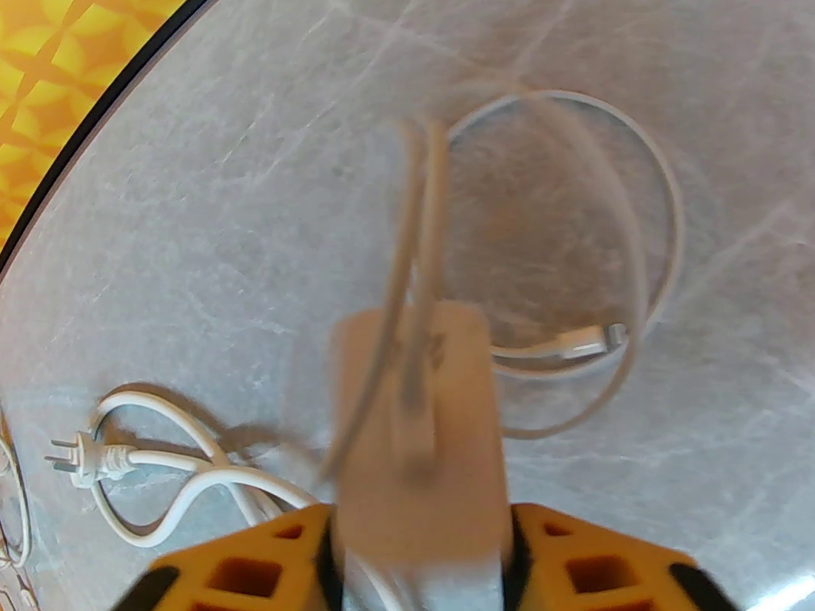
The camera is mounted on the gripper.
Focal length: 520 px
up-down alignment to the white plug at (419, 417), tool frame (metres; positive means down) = -0.019
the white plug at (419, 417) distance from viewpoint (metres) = 0.088
